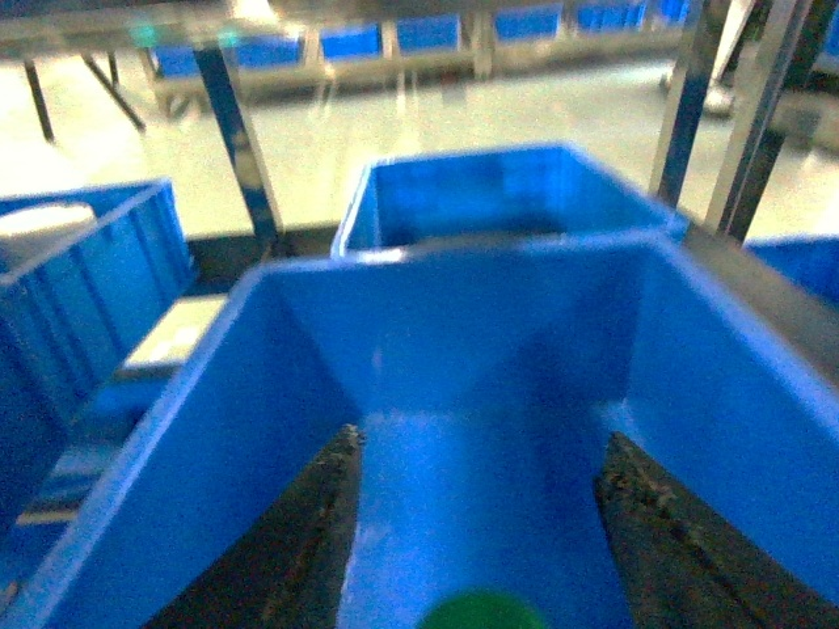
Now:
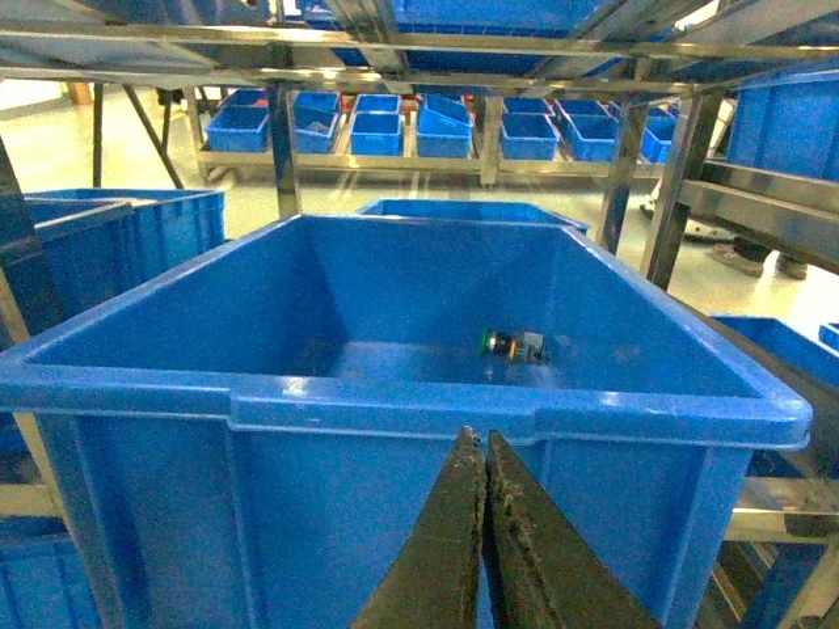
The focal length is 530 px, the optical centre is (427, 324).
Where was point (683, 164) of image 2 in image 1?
[783, 70]
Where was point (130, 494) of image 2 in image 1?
out of view
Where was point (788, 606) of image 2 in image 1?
out of view
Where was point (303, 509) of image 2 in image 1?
out of view
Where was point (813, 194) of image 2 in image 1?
out of view
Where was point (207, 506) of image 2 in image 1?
out of view
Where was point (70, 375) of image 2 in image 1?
out of view
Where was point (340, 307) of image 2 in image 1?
[343, 378]
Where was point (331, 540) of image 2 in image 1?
out of view
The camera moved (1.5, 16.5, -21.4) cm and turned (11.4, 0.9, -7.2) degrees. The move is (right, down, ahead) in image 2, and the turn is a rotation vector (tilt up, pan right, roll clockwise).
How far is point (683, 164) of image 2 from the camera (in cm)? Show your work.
Match in image 1: (783, 70)
Lens distortion: small
Corrected for the turn = (783, 70) rotated by (-11.4, -0.9, 7.2) degrees = (770, 233)
Disparity in x = 770 − 683 = 87 px
Pixels from centre = 770 − 427 = 343 px
Depth = (focal length × move right − pixels from centre × move ahead) ÷ disparity = (530 × 1.5 − 343 × (-21.4)) ÷ 87 = (795 − (-7340.2)) ÷ 87 = 8135.2 ÷ 87 = 93.5 cm
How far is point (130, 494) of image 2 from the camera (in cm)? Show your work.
Match in image 1: out of view, so can't triangulate
Depth by eye ≈ 24.5 cm
